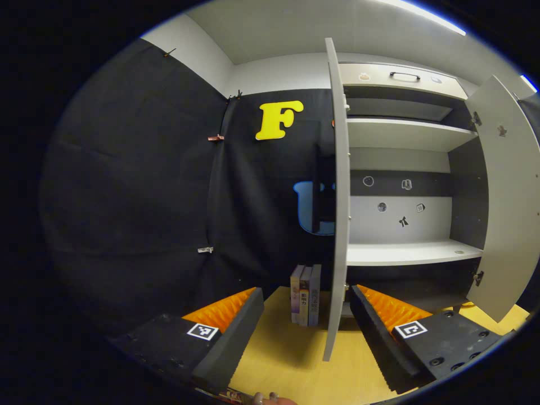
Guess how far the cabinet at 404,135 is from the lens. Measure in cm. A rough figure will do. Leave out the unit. 46
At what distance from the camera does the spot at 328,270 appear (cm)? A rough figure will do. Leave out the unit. 83
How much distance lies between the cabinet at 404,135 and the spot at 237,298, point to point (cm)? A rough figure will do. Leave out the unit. 70
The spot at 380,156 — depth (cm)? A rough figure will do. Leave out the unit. 62
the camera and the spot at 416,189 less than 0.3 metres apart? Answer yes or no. No.
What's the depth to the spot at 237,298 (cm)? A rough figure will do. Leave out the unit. 12
